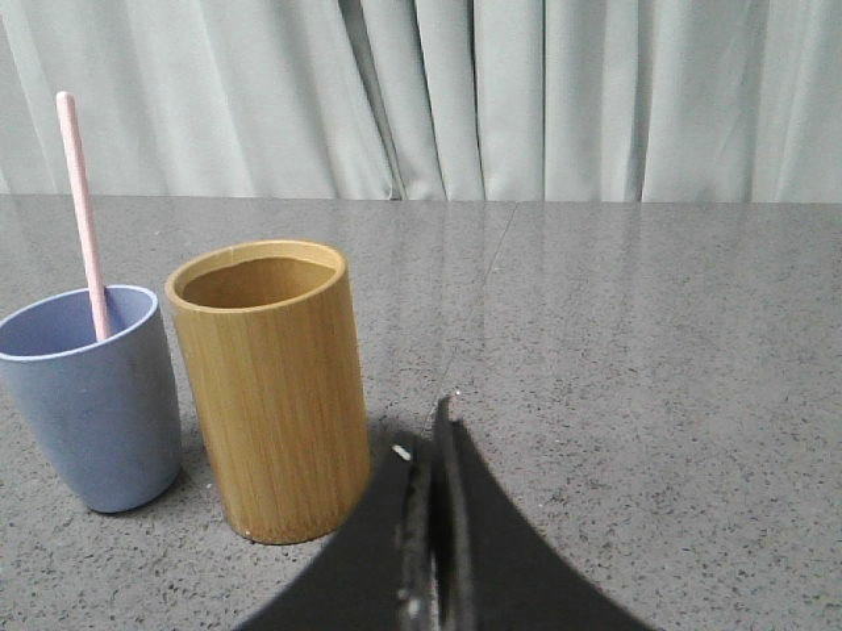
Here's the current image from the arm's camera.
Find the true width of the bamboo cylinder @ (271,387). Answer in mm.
78 mm.
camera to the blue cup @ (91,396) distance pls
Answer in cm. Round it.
31 cm.
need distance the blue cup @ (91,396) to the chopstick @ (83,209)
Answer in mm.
107 mm.
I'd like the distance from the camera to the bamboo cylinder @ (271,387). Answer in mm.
281 mm.
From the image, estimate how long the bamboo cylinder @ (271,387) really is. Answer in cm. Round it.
15 cm.
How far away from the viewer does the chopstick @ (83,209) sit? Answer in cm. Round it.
35 cm.
